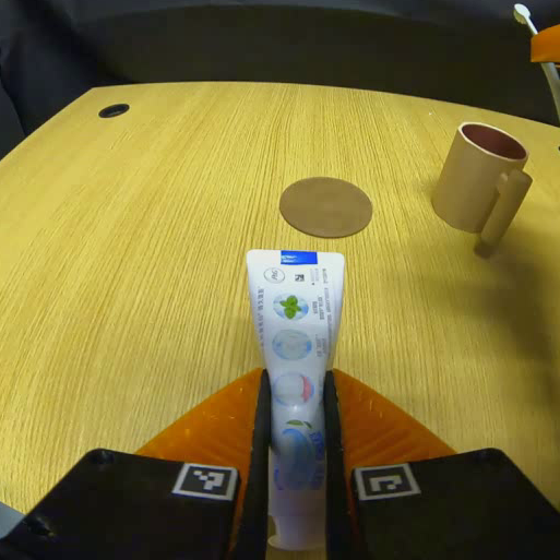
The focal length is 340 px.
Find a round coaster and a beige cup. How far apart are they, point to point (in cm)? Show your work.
Round coaster: at (323, 204), depth ≈ 31.5 cm
Beige cup: at (484, 182), depth ≈ 26.8 cm
Gap across the image ≈ 13.9 cm
Depth gap = 31.5 - 26.8 = 4.7 cm
Total distance = sqrt(gap across the image^2 + depth gap^2) = sqrt(13.9^2 + 4.7^2) = 14.7 cm
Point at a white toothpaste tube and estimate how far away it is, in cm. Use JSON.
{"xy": [294, 278], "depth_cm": 14.3}
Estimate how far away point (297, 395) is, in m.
0.12
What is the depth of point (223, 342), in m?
0.21
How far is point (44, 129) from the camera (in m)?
0.40
